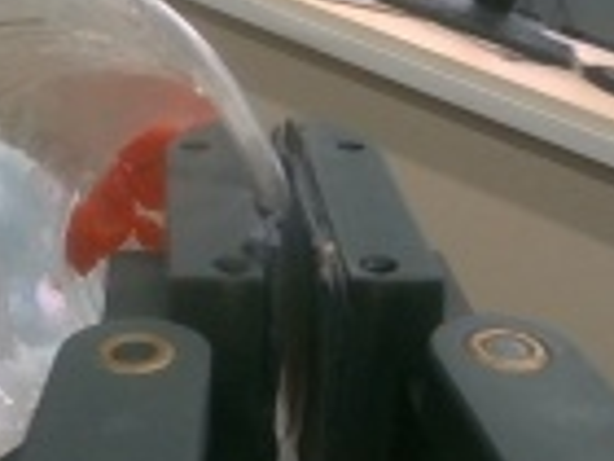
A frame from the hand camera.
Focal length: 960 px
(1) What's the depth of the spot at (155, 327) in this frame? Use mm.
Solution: 74 mm
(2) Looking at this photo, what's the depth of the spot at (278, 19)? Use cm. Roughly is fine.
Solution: 143 cm
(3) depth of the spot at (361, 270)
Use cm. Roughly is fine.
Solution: 8 cm
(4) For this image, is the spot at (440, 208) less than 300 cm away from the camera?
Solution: yep
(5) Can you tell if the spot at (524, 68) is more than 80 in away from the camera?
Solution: nope
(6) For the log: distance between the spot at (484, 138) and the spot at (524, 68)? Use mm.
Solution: 133 mm
